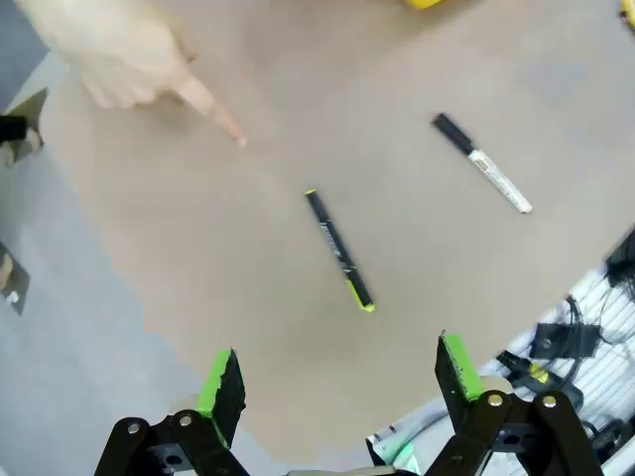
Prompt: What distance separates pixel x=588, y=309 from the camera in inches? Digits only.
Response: 19.2

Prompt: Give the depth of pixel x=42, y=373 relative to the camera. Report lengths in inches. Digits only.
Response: 57.5

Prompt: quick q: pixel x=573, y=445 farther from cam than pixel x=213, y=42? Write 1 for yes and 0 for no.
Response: 0

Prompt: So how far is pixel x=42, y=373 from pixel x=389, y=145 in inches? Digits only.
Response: 82.3

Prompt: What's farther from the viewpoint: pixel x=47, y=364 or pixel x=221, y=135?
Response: pixel x=47, y=364

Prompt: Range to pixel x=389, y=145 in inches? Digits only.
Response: 13.5

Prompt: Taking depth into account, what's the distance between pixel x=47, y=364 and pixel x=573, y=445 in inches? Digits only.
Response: 83.5

